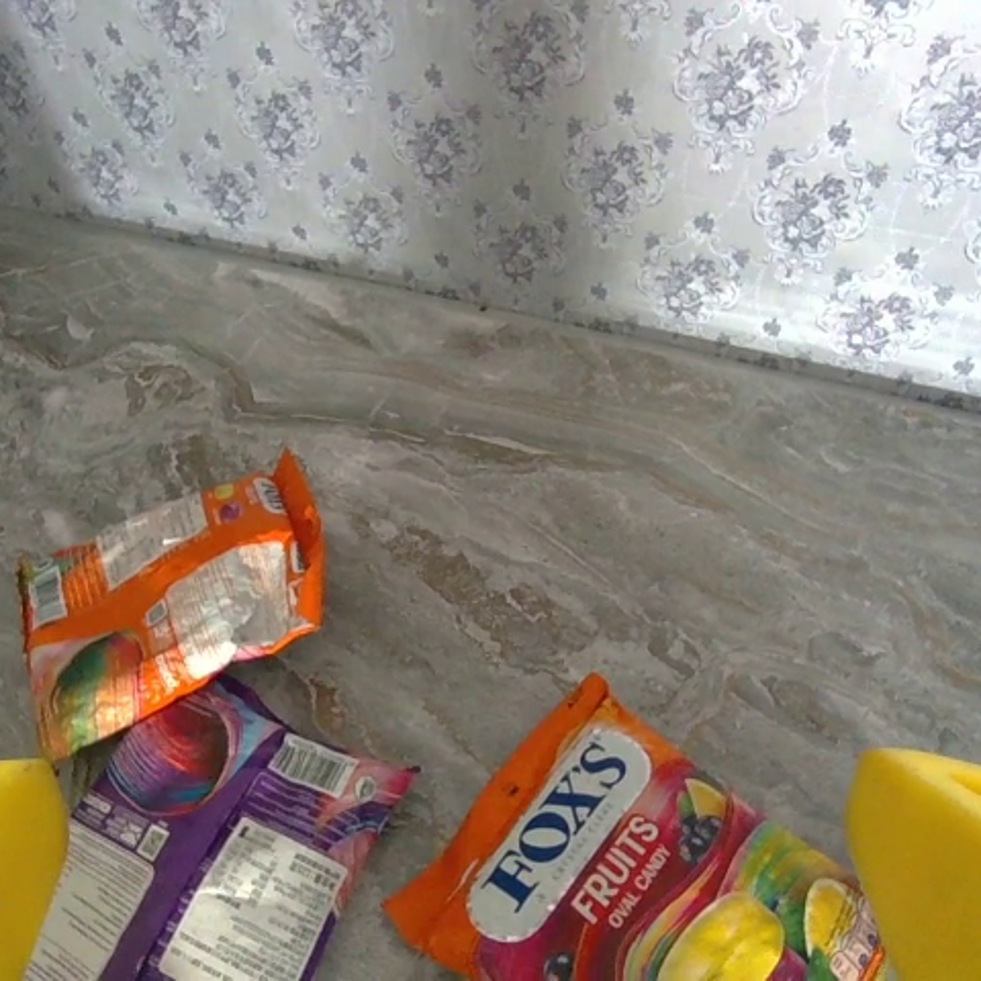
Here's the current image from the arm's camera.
For the orange-yellow packet @ (x=207, y=581) to be centred across the width of the image, it must move to the right.
Answer: to be horizontally centred in the photo, the purple packet @ (x=225, y=832) moves right.
The purple packet @ (x=225, y=832) is the target; the vertical direction the orange-yellow packet @ (x=207, y=581) needs to travel in the image is down.
